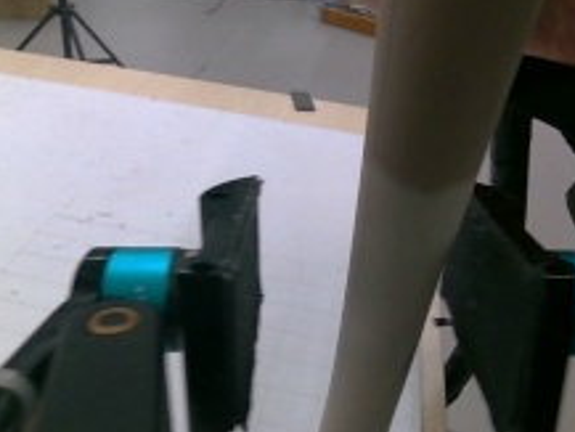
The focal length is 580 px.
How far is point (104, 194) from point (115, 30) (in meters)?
2.280

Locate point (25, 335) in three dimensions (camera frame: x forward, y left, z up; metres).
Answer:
(0.296, 0.134, -0.061)

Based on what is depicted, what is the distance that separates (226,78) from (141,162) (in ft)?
5.818

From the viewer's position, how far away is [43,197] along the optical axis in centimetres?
39.5

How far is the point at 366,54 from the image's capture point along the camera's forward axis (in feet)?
8.261

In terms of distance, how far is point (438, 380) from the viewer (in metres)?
0.300

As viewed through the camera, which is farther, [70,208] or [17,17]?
[17,17]

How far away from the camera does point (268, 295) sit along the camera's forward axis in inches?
13.30

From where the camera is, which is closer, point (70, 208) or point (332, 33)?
point (70, 208)

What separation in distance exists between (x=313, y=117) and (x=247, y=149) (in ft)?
0.358

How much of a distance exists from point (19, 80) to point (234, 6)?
2.557 m

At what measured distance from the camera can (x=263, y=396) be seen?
0.920 feet

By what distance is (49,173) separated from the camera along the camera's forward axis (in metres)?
0.420

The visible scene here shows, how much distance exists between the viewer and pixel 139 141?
0.471 m

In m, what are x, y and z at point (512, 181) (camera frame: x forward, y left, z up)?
(0.231, -0.091, 0.014)

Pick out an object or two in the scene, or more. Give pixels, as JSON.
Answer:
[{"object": "shaft", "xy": [412, 210]}]

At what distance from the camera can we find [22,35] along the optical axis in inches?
89.32

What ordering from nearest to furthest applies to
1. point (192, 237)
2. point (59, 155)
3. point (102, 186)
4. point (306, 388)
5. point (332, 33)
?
1. point (306, 388)
2. point (192, 237)
3. point (102, 186)
4. point (59, 155)
5. point (332, 33)
